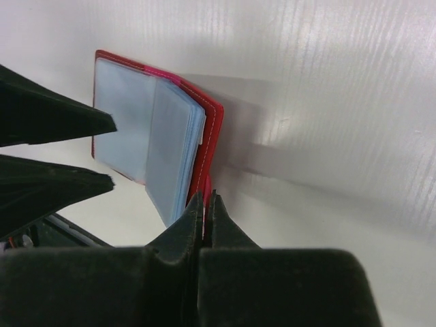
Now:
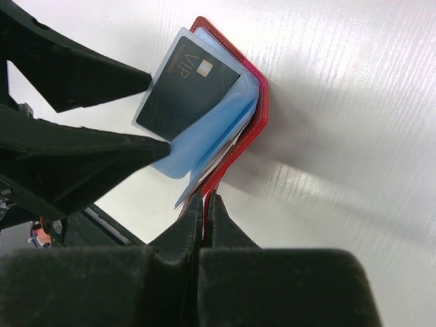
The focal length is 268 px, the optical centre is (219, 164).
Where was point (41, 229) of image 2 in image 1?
[12, 247]
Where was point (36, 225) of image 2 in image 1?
[7, 245]
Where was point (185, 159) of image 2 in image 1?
moved
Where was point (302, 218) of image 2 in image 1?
[267, 206]
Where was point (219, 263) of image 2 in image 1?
on the gripper
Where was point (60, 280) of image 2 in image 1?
on the gripper
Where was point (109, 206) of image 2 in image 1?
[76, 216]
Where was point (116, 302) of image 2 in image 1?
on the gripper
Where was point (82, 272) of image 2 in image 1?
on the gripper
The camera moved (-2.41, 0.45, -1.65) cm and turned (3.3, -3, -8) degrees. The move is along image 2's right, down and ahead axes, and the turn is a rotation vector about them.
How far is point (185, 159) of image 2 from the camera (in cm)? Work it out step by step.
In image 1: it moved, so can't triangulate
Depth by eye ≈ 19.4 cm
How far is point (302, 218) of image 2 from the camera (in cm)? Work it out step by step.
In image 1: (267, 206)
Lens distortion: small
Corrected for the turn = (267, 206) rotated by (-3.3, 3, 8) degrees = (275, 230)
Parallax in x = 275 − 302 = -27 px
Pixels from centre = 275 − 219 = 56 px
Depth = (focal length × move right − pixels from centre × move ahead) / parallax = (268 × (-2.41) − 56 × (-1.65)) / (-27) = (-645.88 − (-92.4)) / (-27) = -553.48 / (-27) = 20.5 cm
